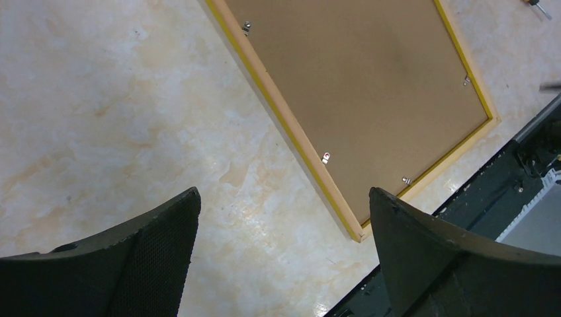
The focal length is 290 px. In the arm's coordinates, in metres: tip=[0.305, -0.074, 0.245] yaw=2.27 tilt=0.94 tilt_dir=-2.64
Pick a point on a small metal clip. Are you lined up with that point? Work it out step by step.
Small metal clip: pixel (246, 26)
Spot straight below the gripper: (237, 180)
Offset right in the picture ~ 0.007 m
Offset up in the picture ~ 0.198 m
Picture right, in the arm's axes = (cos(yaw), sin(yaw)) = (cos(2.27), sin(2.27)) = (-0.644, 0.765)
Picture up, in the arm's axes = (-sin(yaw), cos(yaw)) = (-0.765, -0.644)
Move = offset right * picture right + offset up * picture up = 0.007 * (-0.644, 0.765) + 0.198 * (-0.765, -0.644) = (-0.156, -0.122) m
Target = tip + move = (0.305, -0.074) + (-0.156, -0.122) = (0.149, -0.196) m
Length of the move = sqrt((-0.156)**2 + (-0.122)**2) = 0.198 m
Lined up (within 0.02 m)? 0.198 >= 0.02, so no
